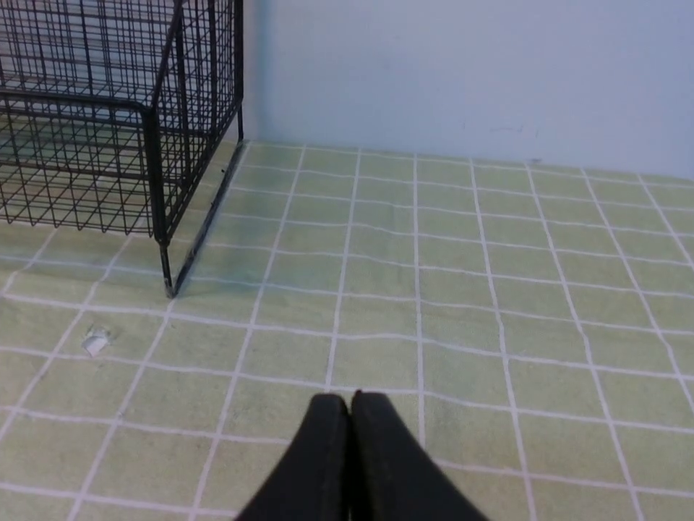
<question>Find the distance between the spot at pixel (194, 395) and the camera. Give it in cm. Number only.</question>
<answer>35.7</answer>
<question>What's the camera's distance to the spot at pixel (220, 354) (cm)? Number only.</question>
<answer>38.8</answer>
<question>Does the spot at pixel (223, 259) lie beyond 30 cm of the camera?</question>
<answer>yep</answer>
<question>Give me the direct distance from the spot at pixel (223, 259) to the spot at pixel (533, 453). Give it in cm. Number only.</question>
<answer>25.1</answer>
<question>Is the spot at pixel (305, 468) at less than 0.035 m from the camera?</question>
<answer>nope</answer>
